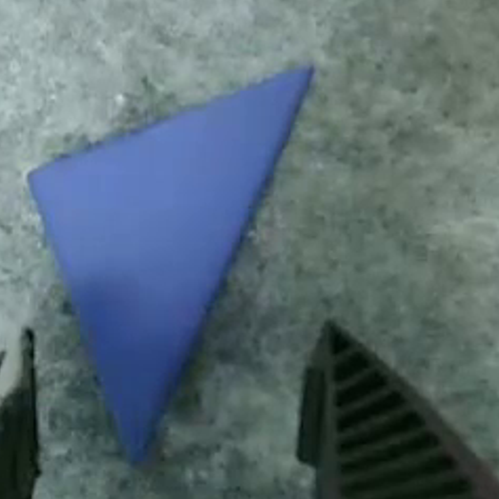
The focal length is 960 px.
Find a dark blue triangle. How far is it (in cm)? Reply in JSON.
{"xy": [161, 232], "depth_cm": 12.6}
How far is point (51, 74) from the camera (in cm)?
13.6
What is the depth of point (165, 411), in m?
0.131
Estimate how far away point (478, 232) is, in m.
0.133
